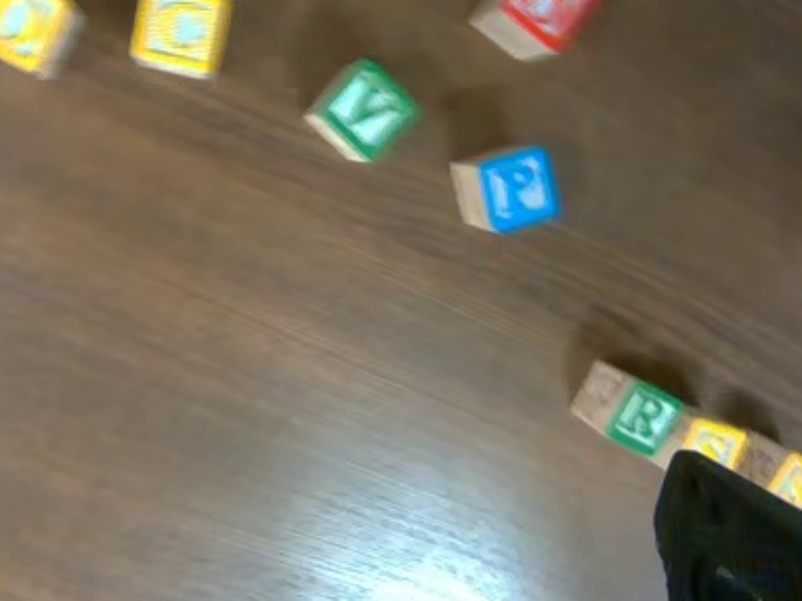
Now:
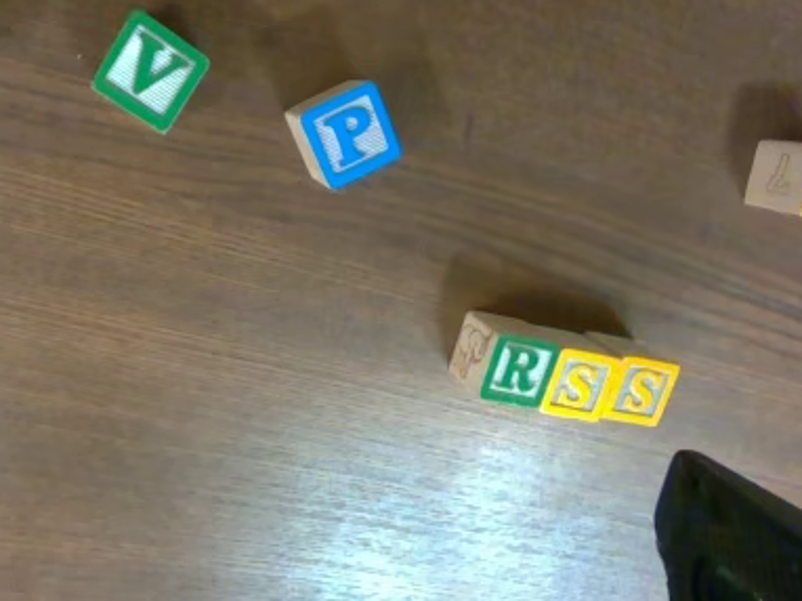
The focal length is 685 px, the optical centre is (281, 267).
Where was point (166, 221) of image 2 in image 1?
[338, 241]
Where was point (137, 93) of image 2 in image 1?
[350, 125]
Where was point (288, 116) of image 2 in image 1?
[458, 167]
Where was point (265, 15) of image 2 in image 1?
[452, 82]
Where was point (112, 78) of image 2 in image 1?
[333, 110]
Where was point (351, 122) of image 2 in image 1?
[518, 178]
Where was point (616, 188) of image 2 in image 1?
[721, 275]
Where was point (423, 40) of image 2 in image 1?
[576, 123]
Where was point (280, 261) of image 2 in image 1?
[426, 292]
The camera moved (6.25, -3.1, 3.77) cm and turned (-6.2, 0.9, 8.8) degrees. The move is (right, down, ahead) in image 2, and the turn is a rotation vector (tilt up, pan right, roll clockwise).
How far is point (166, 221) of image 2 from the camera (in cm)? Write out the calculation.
Same point in image 1: (338, 241)
Lens distortion: small
Without the rotation = (338, 241) rotated by (6.2, -0.9, -8.8) degrees = (317, 159)
Parallax in x = 317 - 166 = 151 px
Pixels from centre = 317 - 281 = 36 px
Depth = (focal length × move right - pixels from centre × move ahead) / parallax = (685 × 6.25 - 36 × 3.77) / 151 = (4281.25 - 135.72) / 151 = 4145.53 / 151 = 27.5 cm
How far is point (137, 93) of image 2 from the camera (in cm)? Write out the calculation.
Same point in image 1: (350, 125)
Lens distortion: small
Without the rotation = (350, 125) rotated by (6.2, -0.9, -8.8) degrees = (312, 38)
Parallax in x = 312 - 137 = 175 px
Pixels from centre = 312 - 281 = 31 px
Depth = (focal length × move right - pixels from centre × move ahead) / parallax = (685 × 6.25 - 31 × 3.77) / 175 = (4281.25 - 116.87) / 175 = 4164.38 / 175 = 23.8 cm
